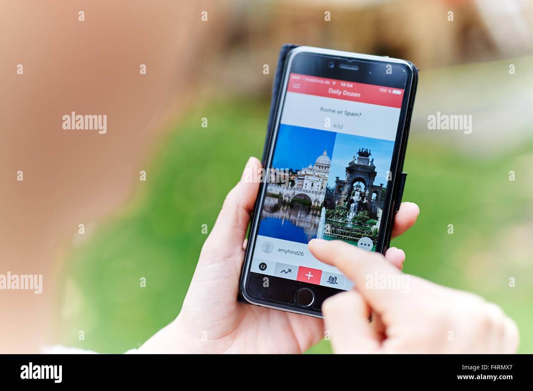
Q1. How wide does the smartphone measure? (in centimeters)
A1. 7.1 centimetres.

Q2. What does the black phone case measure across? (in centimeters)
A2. 8.7 centimetres.

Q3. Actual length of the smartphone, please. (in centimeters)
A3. 13.9 centimetres.

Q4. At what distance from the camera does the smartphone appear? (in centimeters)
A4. 26.8 centimetres.

